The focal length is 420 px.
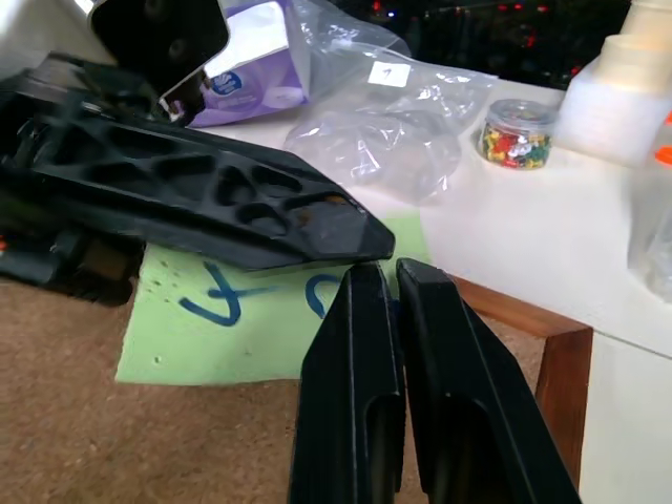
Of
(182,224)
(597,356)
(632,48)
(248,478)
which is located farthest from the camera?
(632,48)

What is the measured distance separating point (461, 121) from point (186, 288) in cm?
37.6

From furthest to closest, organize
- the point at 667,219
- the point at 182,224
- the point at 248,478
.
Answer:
1. the point at 667,219
2. the point at 248,478
3. the point at 182,224

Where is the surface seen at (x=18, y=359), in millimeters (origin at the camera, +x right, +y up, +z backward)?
(-141, -49, -185)

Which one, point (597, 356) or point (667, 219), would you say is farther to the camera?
point (667, 219)

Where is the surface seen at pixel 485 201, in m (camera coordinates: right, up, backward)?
(0.119, 0.039, -0.316)

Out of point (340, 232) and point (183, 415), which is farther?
point (183, 415)

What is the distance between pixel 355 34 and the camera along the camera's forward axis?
460 mm

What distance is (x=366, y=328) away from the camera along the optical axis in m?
0.068

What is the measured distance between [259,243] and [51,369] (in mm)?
150

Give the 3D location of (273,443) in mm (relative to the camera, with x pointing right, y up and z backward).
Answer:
(-22, -74, -160)

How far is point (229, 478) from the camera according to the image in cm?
15.0

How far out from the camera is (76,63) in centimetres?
10.4

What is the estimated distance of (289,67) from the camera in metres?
0.345

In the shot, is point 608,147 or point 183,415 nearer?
point 183,415

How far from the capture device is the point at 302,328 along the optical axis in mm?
101

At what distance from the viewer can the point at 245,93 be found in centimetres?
35.7

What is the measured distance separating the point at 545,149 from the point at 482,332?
34.6 cm

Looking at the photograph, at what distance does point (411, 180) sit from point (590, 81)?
20.5 cm

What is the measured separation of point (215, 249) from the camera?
0.306 feet

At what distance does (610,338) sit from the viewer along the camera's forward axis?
0.684 ft

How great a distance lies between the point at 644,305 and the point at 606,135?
8.15 inches

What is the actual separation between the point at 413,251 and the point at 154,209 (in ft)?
0.209
